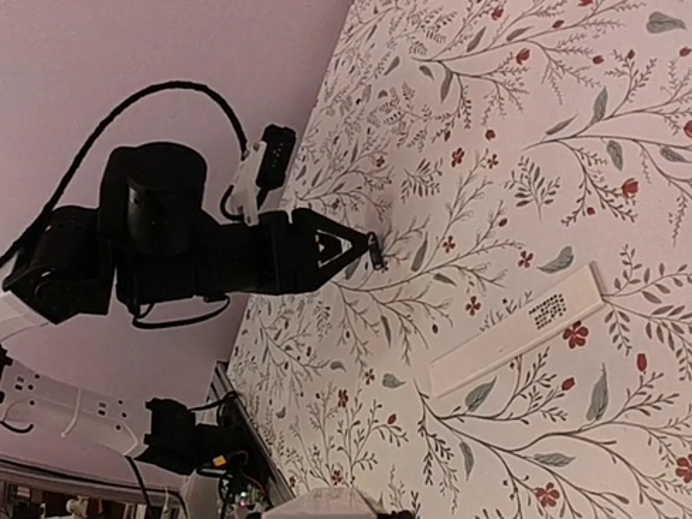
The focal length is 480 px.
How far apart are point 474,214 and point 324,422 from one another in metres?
0.256

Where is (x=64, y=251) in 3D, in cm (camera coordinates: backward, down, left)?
(-30.7, -0.8, 20.2)

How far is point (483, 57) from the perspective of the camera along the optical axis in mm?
403

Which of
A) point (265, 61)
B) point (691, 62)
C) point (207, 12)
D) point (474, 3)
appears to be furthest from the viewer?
point (265, 61)

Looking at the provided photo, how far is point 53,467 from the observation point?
705 millimetres

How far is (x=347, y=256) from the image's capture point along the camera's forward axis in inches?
16.22

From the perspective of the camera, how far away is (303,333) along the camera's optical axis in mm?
563

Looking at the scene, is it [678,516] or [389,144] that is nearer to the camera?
[678,516]

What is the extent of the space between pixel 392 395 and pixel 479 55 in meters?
0.314

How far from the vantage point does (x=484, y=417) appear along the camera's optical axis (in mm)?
303

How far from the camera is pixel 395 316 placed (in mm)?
420

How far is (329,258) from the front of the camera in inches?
16.77

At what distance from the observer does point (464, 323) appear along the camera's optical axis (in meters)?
0.346

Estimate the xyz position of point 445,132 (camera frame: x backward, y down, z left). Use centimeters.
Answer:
(-42.8, -11.7, -9.1)

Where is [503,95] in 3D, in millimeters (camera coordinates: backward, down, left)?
(-371, -136, -130)

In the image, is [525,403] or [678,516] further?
[525,403]

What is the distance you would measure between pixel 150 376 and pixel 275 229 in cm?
54.5

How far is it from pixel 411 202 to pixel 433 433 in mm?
210

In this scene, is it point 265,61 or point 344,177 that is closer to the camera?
point 344,177

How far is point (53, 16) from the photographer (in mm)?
582

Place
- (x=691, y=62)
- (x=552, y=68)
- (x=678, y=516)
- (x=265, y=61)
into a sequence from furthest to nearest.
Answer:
(x=265, y=61) > (x=552, y=68) > (x=691, y=62) > (x=678, y=516)

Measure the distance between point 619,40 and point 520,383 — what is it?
243mm

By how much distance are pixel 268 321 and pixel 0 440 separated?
54.3 cm
